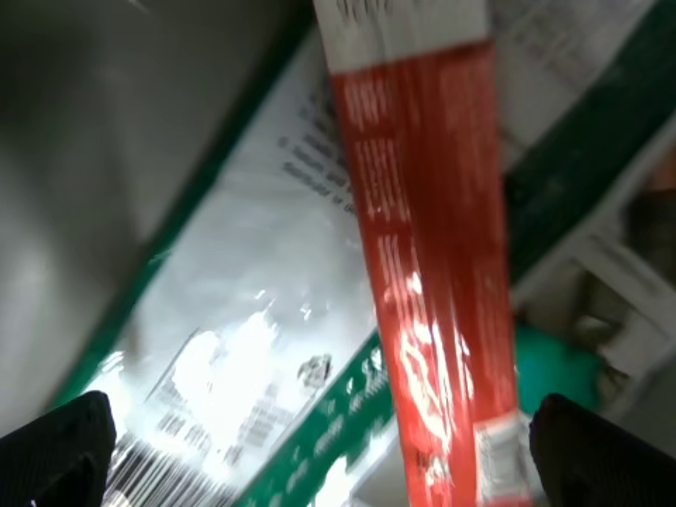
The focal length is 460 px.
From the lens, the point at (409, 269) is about 0.096 m away.
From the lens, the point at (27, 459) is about 0.068 m away.
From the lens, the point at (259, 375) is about 0.118 m away.
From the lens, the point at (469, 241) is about 0.091 m away.
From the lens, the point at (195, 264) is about 0.105 m away.
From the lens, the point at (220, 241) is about 0.104 m away.
